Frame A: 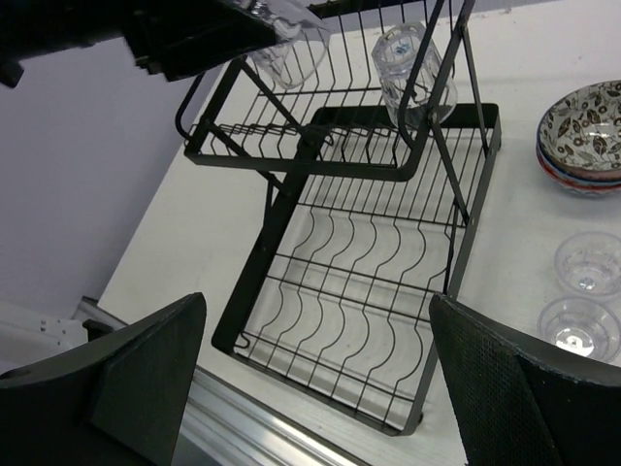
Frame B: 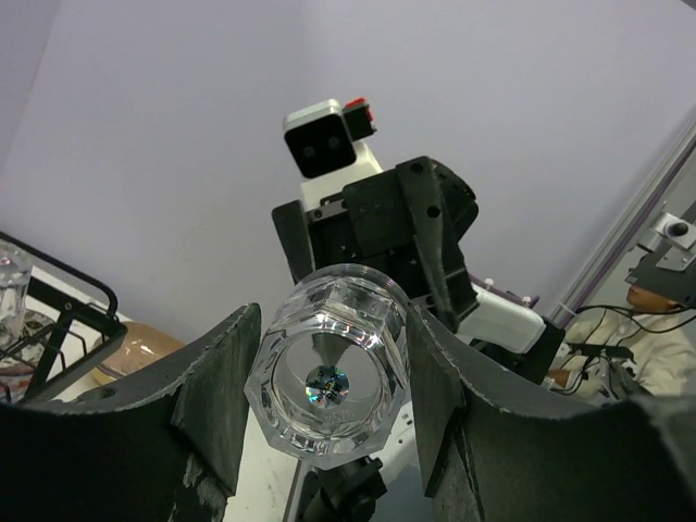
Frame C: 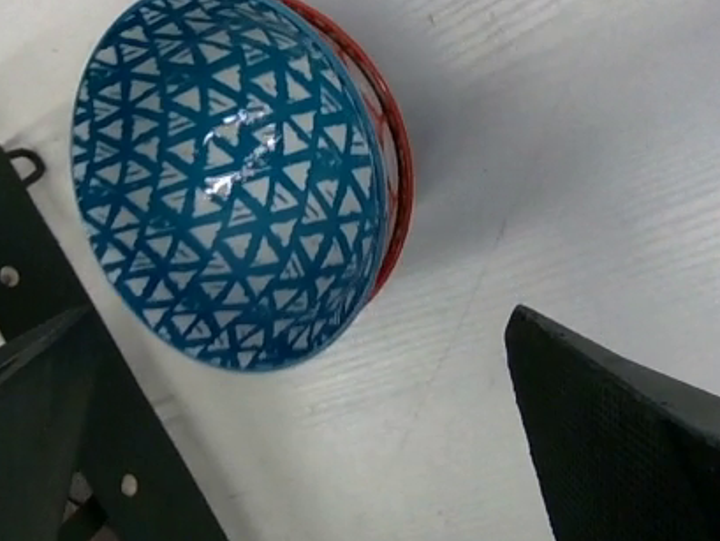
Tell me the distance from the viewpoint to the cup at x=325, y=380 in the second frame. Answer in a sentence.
The z-distance from the camera to the cup at x=325, y=380 in the second frame is 133 mm.
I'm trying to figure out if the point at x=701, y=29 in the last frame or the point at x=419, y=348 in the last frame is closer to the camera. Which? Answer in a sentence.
Of the point at x=701, y=29 in the last frame and the point at x=419, y=348 in the last frame, the shallower in depth is the point at x=701, y=29 in the last frame.
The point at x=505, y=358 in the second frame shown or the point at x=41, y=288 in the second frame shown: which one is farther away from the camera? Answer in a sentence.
In terms of distance to the camera, between the point at x=505, y=358 in the second frame shown and the point at x=41, y=288 in the second frame shown the larger belongs to the point at x=505, y=358 in the second frame shown.
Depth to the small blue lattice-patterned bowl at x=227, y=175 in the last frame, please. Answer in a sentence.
The camera is separated from the small blue lattice-patterned bowl at x=227, y=175 in the last frame by 240 mm.
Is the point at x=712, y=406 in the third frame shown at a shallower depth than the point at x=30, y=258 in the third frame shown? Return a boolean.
True
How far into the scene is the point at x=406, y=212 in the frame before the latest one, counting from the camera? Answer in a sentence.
From the lens, the point at x=406, y=212 in the frame before the latest one is about 262 mm away.
